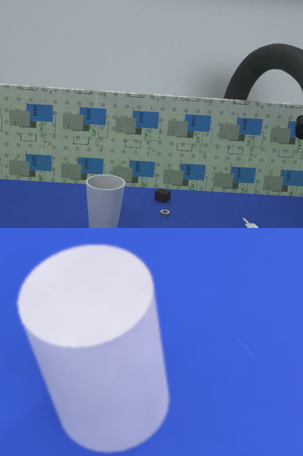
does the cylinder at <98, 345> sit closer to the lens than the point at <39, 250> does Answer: yep
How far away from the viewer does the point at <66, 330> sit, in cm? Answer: Looks like 22.2 centimetres.
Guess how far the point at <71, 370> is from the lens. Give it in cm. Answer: 22.9 centimetres, roughly.
